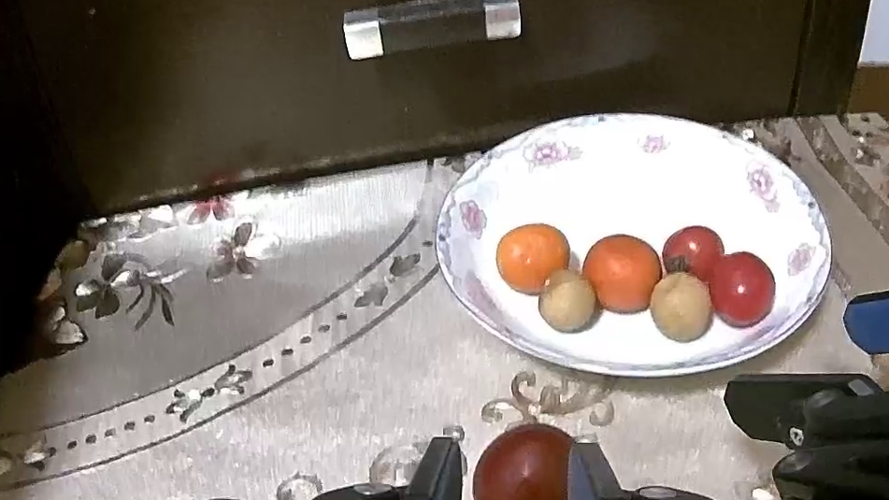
> If the photo is revealed on screen with an upward wipe, which of the small orange at <528, 251> or the reddish-brown round fruit at <523, 466> shows up first?
the reddish-brown round fruit
> Using top-left origin pixel coordinates, which of the reddish-brown round fruit at <523, 466> or the small orange at <528, 251> has the minimum vertical coordinate?
the small orange
> If the robot grabbed at the view's centre and missed the flowered plate at <591, 176>, on which side of the flowered plate at <591, 176> did that attempt land, left or right?
left
